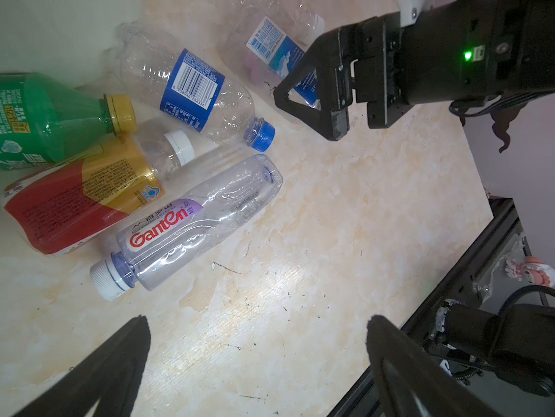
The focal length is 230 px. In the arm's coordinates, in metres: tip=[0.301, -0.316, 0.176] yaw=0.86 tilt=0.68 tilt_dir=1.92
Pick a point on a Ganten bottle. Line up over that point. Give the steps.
Ganten bottle: at (193, 223)
Spot straight below the gripper: (196, 267)
Offset right in the picture ≈ -0.010 m
Offset up in the picture ≈ 0.043 m
Picture right, in the arm's axes = (cos(yaw), sin(yaw)) = (cos(0.86), sin(0.86)) = (0.652, 0.758)
Picture up, in the arm's axes = (-sin(yaw), cos(yaw)) = (-0.758, 0.652)
Move = offset right × picture right + offset up × picture up = -0.010 × (0.652, 0.758) + 0.043 × (-0.758, 0.652) = (-0.039, 0.020) m
Goal = tip + move = (0.301, -0.316) + (-0.039, 0.020) = (0.262, -0.296) m
Length of the move = √((-0.039)² + 0.020²) = 0.044 m
Lined up before the move (within 0.02 m)? 0.044 ≥ 0.02, so no
